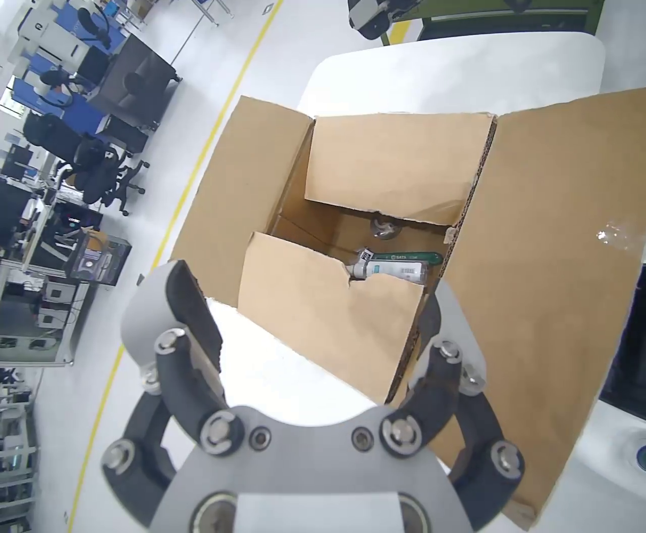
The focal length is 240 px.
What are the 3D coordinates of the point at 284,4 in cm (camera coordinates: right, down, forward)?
(-29.2, -255.9, 215.0)

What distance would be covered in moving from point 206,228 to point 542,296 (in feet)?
1.240

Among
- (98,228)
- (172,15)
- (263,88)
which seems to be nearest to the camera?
(263,88)

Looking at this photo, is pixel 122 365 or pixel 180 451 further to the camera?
pixel 122 365

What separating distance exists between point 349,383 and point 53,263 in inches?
133.81

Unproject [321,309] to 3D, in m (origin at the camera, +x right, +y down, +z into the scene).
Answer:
(0.008, 0.044, 0.274)

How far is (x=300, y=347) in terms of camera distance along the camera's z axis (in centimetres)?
28.2

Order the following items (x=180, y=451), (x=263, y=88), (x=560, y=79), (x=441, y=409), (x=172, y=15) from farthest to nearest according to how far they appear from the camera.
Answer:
(x=172, y=15) > (x=263, y=88) > (x=180, y=451) > (x=560, y=79) > (x=441, y=409)

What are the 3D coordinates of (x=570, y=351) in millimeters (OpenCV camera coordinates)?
(154, 49, 134)

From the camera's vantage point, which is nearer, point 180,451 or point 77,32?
point 180,451

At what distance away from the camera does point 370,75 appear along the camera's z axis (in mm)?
523

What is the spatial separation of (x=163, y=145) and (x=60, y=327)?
2345mm

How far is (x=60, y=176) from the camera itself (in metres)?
2.431

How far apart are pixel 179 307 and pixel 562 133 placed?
28.5 centimetres

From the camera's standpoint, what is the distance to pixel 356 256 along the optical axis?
444mm

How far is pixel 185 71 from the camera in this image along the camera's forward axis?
2.968m

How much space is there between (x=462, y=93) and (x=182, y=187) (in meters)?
2.355

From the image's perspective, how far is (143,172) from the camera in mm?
2792

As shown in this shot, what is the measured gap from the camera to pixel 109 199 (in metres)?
2.645

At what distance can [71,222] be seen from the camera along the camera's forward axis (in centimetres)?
298.1

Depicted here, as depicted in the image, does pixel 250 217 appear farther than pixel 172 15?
No

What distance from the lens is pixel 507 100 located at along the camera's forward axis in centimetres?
36.7

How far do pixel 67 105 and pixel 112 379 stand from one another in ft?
11.432
